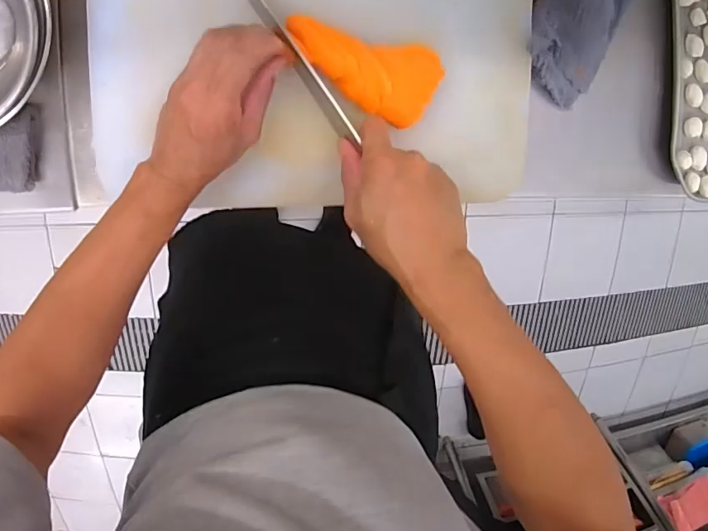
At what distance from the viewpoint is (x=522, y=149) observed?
45.5 centimetres

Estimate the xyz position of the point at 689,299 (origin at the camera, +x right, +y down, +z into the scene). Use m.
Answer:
(1.370, 0.164, 1.731)

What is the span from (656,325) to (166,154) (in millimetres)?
1948

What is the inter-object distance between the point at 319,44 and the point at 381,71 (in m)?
0.054

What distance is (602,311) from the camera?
175.5cm

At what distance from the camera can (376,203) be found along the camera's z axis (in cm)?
36.3

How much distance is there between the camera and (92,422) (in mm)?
1444

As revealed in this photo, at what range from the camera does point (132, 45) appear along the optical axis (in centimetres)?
36.2

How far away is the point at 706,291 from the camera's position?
1.707m

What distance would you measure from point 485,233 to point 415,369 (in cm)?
90.7

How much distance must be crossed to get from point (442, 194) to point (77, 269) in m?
0.273

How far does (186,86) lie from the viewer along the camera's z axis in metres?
0.330

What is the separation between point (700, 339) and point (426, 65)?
2.050 m

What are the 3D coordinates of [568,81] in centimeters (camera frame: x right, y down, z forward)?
(21.6, -17.3, 44.4)

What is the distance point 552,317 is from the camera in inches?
67.98

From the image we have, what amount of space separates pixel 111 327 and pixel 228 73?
201mm

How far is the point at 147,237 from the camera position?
1.163 ft

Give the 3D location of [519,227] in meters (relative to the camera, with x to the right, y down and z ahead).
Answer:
(0.488, -0.105, 1.440)
